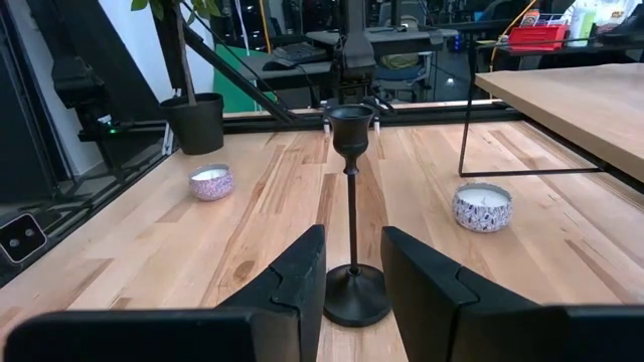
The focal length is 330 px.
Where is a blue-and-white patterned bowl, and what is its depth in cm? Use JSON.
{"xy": [481, 217], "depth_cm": 34.8}
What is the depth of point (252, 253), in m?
0.357
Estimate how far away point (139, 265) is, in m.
0.352
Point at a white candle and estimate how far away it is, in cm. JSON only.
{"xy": [477, 196], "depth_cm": 37.3}
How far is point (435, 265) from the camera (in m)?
0.075
